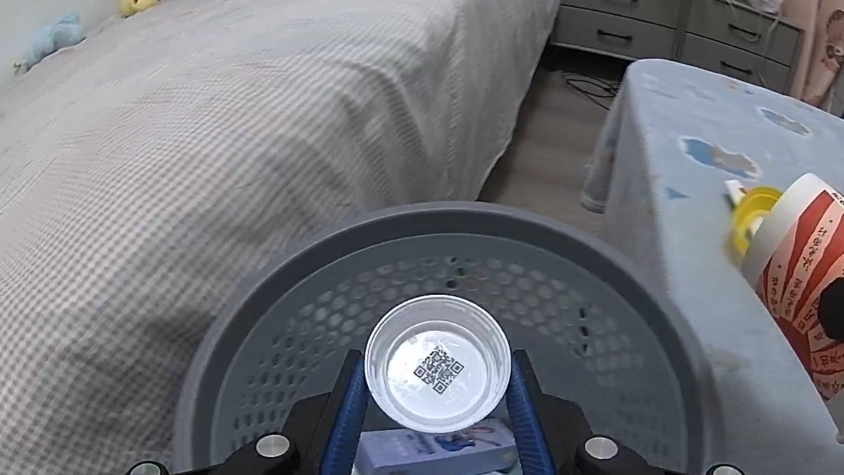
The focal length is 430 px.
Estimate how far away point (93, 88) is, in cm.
40.6
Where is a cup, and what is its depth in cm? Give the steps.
Location: (439, 356)
Edges: (437, 295), (437, 433)
Size in the image = 433 − 295 = 138 px
True size ≈ 4.1 cm
Distance from the camera = focal length × true size ÷ size in the image = 430 × 4.1 ÷ 138 = 12.8 cm
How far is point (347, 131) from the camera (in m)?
0.35
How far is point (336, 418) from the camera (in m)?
0.09
